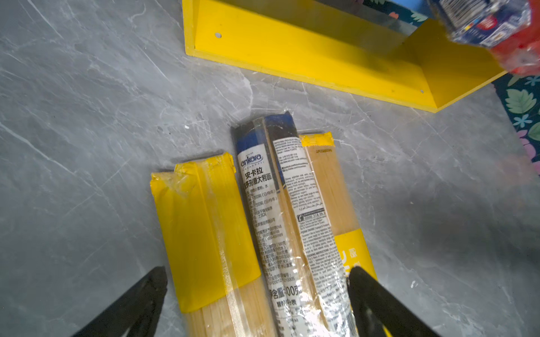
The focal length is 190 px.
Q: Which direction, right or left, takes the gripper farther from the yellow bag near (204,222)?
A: right
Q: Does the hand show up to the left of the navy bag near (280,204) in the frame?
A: yep
